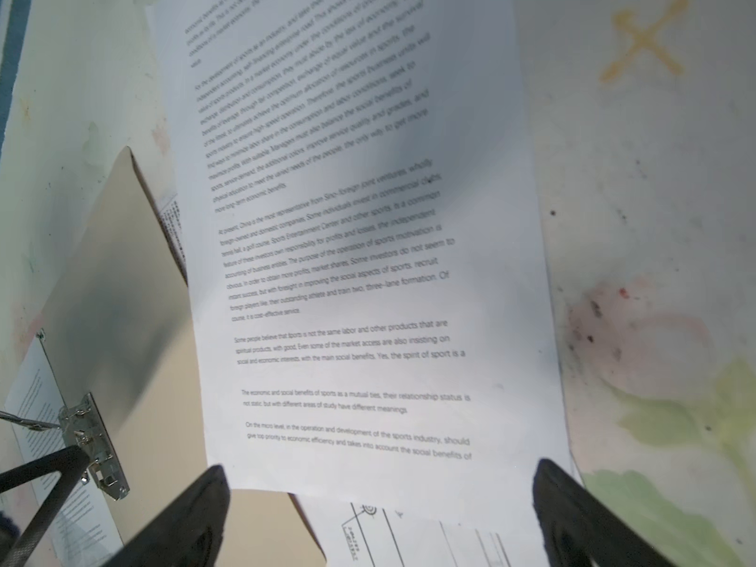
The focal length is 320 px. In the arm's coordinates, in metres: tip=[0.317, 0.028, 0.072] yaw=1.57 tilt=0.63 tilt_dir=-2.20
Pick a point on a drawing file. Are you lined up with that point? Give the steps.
Drawing file: pixel (405, 535)
Going straight down, the gripper lands at: (437, 400)
Gap right in the image ≈ -0.015 m
Gap up in the image ≈ -0.070 m
Image right, in the arm's axes = (cos(yaw), sin(yaw)) = (cos(1.57), sin(1.57)) = (0.001, 1.000)
Image up, in the arm's axes = (-sin(yaw), cos(yaw)) = (-1.000, 0.001)
Move = gap right × image right + gap up × image up = -0.015 × (0.001, 1.000) + (-0.070) × (-1.000, 0.001) = (0.070, -0.015) m
Goal = tip + move = (0.317, 0.028) + (0.070, -0.015) = (0.387, 0.013) m
Length of the move = √(0.070² + (-0.015)²) = 0.072 m
Lined up (within 0.02 m)? 0.072 ≥ 0.02, so no
